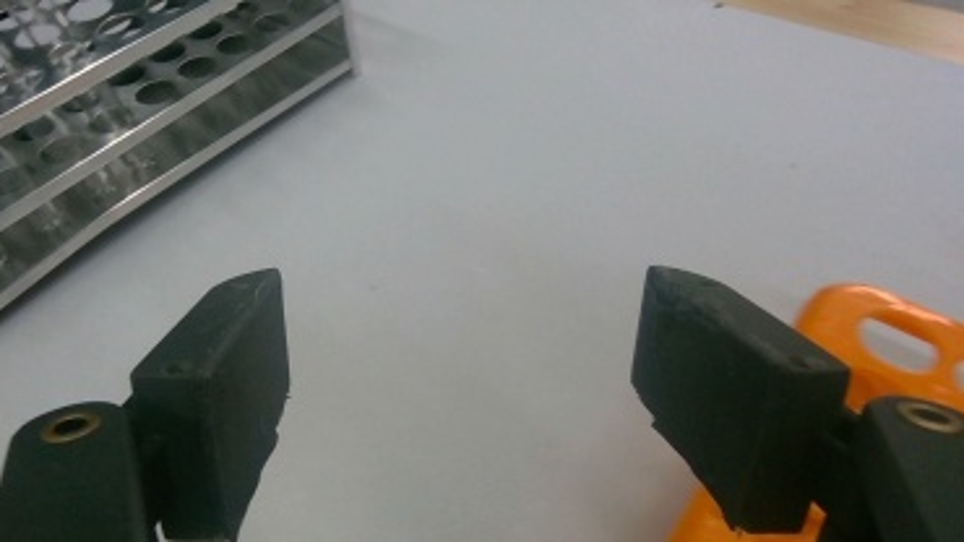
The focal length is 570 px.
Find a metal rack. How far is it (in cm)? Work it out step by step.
Location: (113, 131)
Endpoints: (50, 80), (140, 205)
Apparent size = √((140 − 50)² + (205 − 80)²) = 154 px
Real size ≈ 6.2 cm
Depth = focal length × real size ÷ apparent size = 570 × 6.2 ÷ 154 = 22.9 cm
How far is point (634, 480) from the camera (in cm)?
18.0
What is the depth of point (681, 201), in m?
0.248
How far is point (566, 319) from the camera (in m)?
0.217
